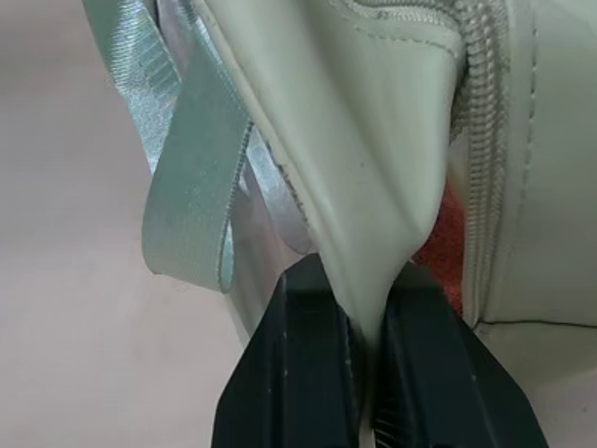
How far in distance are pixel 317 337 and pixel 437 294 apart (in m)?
0.02

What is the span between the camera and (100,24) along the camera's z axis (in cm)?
19.9

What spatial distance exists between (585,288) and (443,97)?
1.83 inches

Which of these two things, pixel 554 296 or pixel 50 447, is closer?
pixel 554 296

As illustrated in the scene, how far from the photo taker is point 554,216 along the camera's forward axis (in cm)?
8.8

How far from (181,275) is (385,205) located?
0.282 ft

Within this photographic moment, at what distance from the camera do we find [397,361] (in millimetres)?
66

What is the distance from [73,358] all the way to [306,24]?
17.2 cm

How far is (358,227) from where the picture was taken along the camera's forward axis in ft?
0.24

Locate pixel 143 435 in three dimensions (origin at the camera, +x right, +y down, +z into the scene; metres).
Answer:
(-0.051, 0.070, 0.196)

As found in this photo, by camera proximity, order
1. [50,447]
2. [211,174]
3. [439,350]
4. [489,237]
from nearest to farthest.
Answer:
[439,350] < [489,237] < [211,174] < [50,447]

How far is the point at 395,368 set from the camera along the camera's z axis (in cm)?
6.6

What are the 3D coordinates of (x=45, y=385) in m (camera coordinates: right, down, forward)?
(-0.088, 0.056, 0.206)

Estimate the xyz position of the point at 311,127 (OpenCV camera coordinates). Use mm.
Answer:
(2, -12, 74)

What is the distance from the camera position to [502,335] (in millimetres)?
106

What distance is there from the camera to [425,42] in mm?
78

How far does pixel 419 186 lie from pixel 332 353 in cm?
2.7

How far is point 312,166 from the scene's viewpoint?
7.3 centimetres

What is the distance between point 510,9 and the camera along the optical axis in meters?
0.07

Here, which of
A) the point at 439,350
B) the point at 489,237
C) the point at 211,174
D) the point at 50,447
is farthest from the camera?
the point at 50,447

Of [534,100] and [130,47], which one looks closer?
[534,100]

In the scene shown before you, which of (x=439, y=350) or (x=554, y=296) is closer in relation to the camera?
(x=439, y=350)
